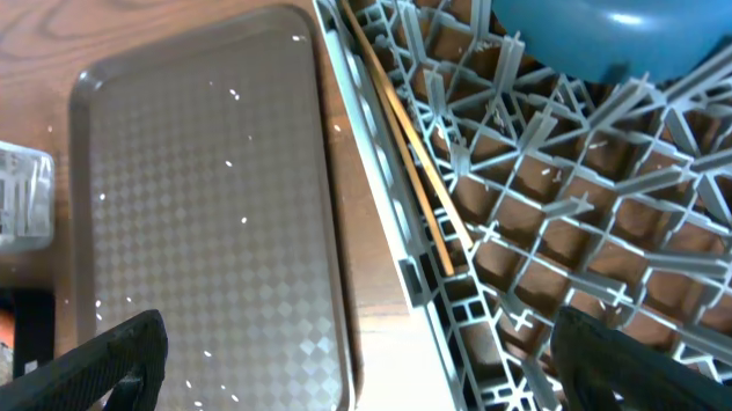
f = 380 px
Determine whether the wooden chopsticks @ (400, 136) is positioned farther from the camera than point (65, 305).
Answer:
no
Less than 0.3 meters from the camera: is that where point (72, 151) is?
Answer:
no
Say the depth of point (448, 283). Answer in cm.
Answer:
30.5 centimeters
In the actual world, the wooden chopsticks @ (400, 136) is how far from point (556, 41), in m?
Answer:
0.127 meters
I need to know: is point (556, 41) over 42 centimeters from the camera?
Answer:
no
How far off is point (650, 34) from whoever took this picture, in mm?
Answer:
217 millimeters
